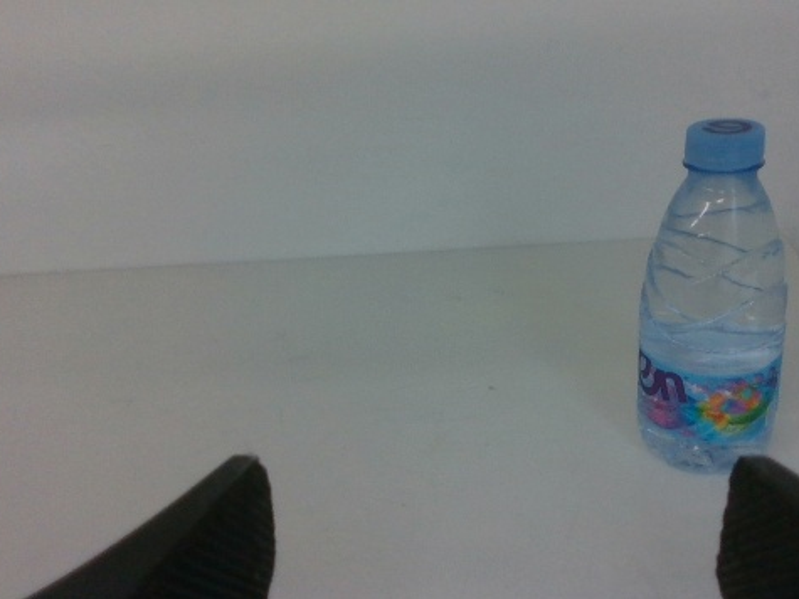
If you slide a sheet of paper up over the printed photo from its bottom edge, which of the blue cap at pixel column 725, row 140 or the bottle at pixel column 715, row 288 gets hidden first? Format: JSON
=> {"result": "the bottle"}
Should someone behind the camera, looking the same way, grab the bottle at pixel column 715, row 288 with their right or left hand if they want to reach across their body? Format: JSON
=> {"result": "left"}
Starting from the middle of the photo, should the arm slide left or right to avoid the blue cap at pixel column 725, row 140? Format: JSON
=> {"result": "left"}
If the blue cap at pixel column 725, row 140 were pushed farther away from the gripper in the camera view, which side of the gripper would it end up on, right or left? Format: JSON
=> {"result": "right"}
